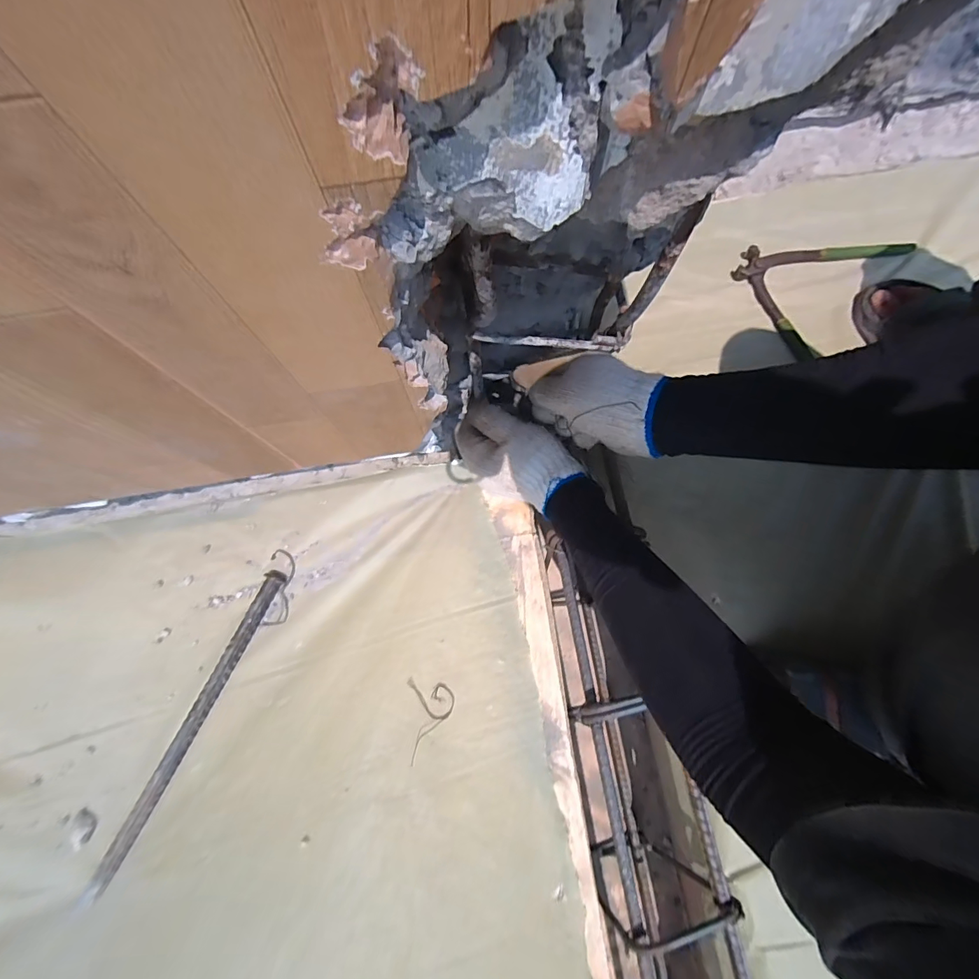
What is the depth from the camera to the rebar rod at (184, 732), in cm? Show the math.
Edge pixels: (289, 557), (86, 900)
Actual size parallel to the image plane: about 39.6 cm
Size in the image = sqrt((289 - 86)^2 + (900 - 557)^2) = 399 px
Focal length: about 440 px
Distance from the camera = focal length * actual size / size in the image = 440 * 39.6 / 399 = 43.7 cm
